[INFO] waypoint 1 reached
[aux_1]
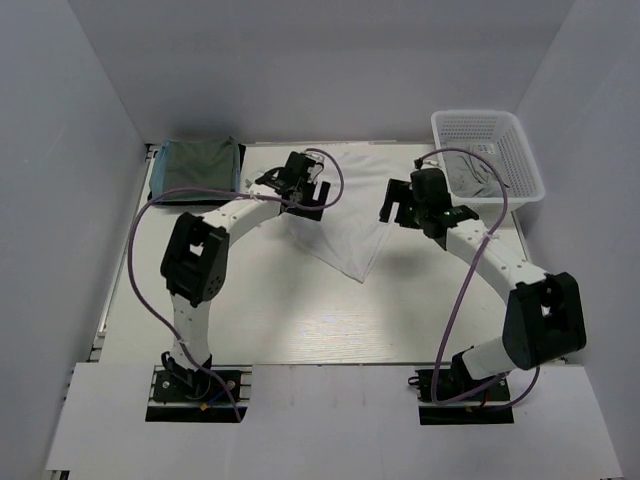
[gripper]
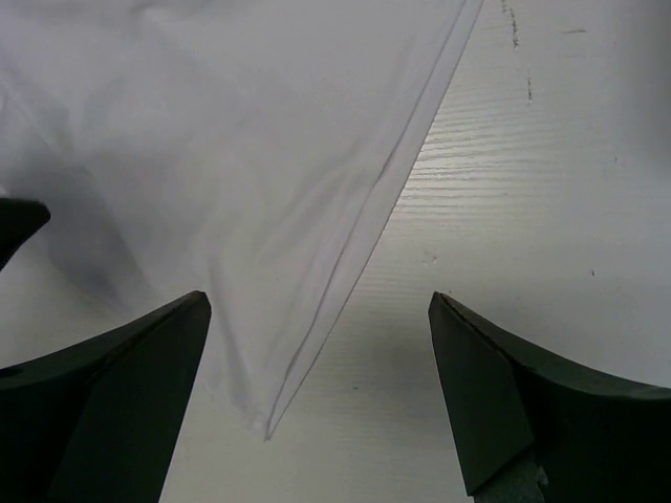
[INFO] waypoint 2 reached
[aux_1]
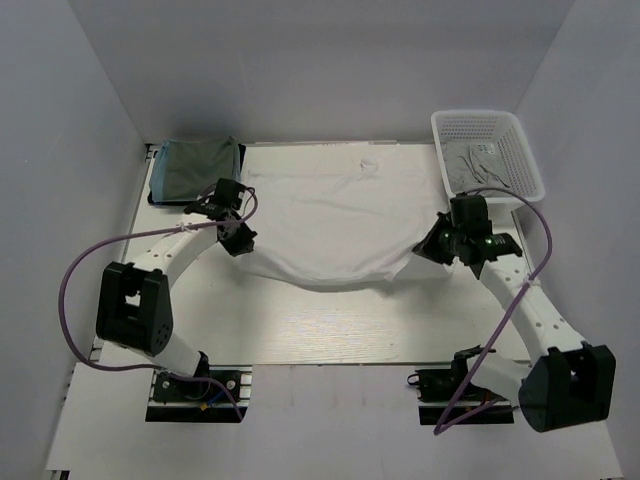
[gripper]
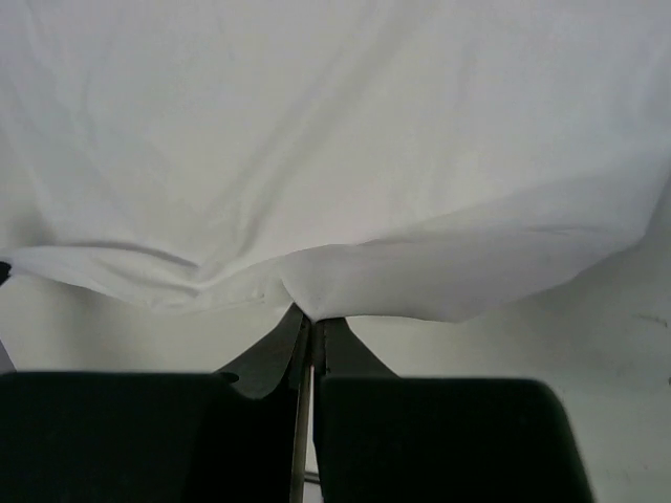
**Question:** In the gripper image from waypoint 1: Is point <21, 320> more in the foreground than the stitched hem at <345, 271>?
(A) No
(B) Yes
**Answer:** (A)

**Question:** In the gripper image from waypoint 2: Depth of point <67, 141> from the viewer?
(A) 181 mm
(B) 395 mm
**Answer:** (B)

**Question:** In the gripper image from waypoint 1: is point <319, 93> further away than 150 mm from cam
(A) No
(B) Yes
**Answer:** (B)

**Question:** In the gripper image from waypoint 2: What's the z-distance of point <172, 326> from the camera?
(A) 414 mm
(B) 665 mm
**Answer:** (A)

